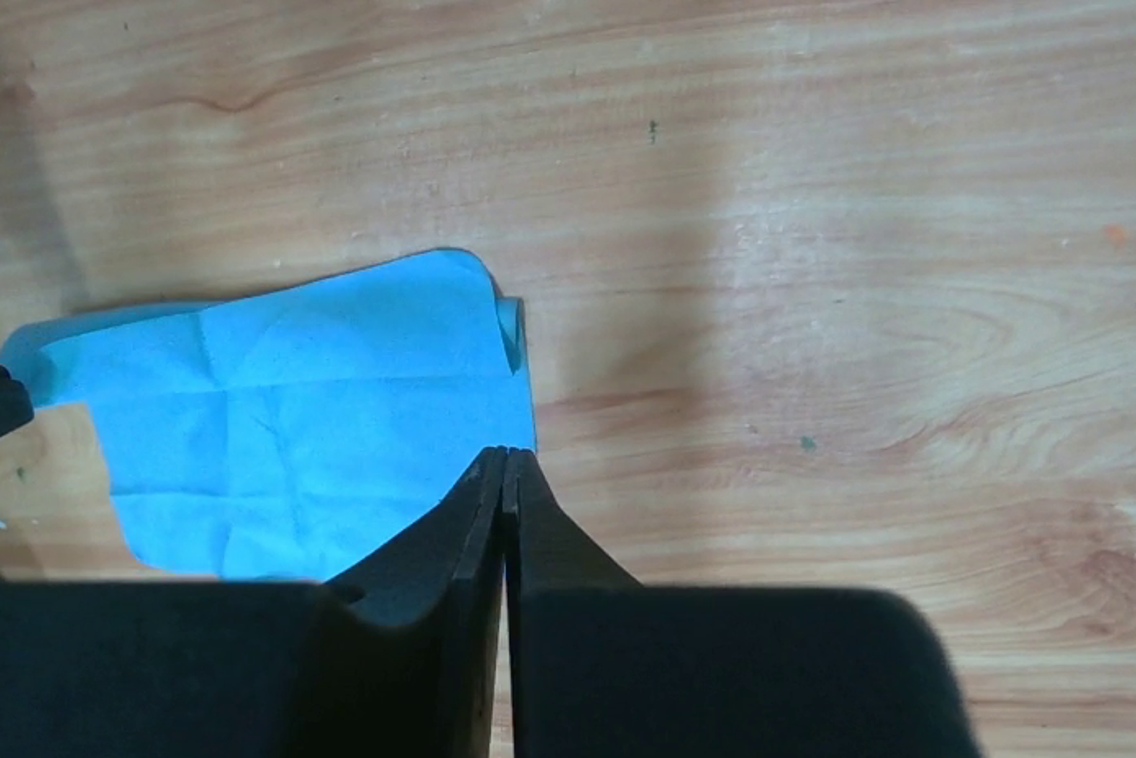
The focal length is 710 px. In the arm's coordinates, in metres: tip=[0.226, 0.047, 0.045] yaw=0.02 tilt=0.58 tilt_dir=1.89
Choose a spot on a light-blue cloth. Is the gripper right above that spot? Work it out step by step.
Light-blue cloth: pixel (298, 408)
Where the gripper would land: (536, 411)
Gap right in the picture ~ -0.066 m
Gap up in the picture ~ -0.004 m
Picture right, in the arm's axes = (cos(yaw), sin(yaw)) = (cos(0.02), sin(0.02)) = (1.000, 0.020)
Picture up, in the arm's axes = (-sin(yaw), cos(yaw)) = (-0.020, 1.000)
Move = gap right * picture right + gap up * picture up = -0.066 * (1.000, 0.020) + (-0.004) * (-0.020, 1.000) = (-0.066, -0.005) m
Goal = tip + move = (0.226, 0.047) + (-0.066, -0.005) = (0.160, 0.042) m
Length of the move = sqrt((-0.066)**2 + (-0.005)**2) = 0.066 m
Lined up (within 0.02 m)? 0.066 >= 0.02, so no
